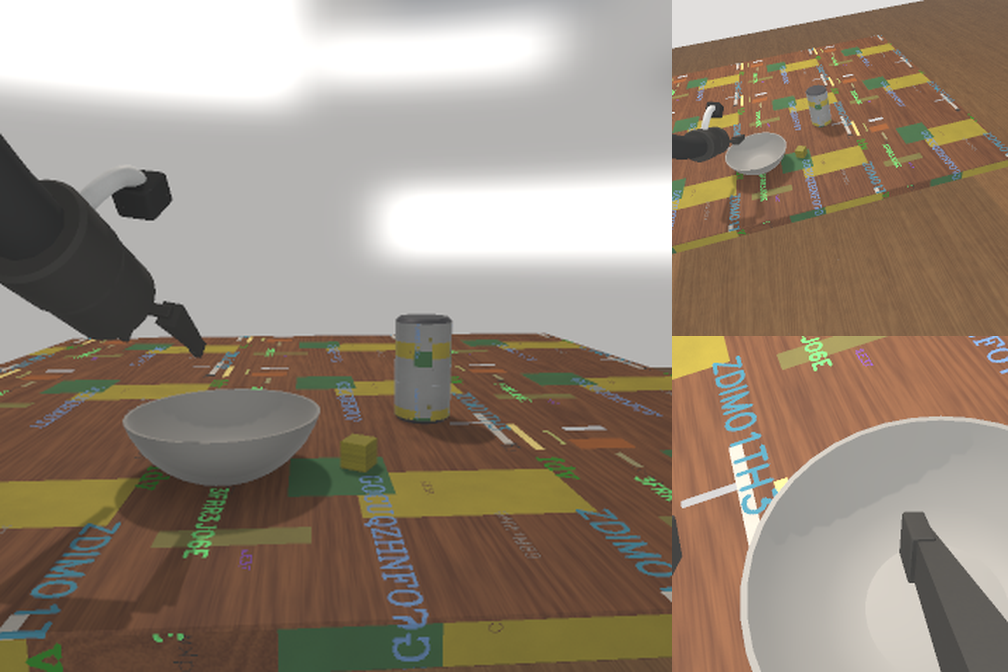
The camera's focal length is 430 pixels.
the point at (963, 352) depth (from camera) ... 33.3 cm
straight-line distance the bowl near (870, 627) to the point at (915, 465) ... 9.1 cm
camera-to-point at (727, 653) distance ... 23.1 cm
farther item, the point at (695, 404) vs the bowl near (870, 627) ... The point at (695, 404)
distance from the point at (695, 404) to the point at (727, 653) ... 20.3 cm
the point at (963, 352)–the point at (674, 620) distance ... 27.9 cm
depth reading for the point at (963, 340) ... 34.0 cm
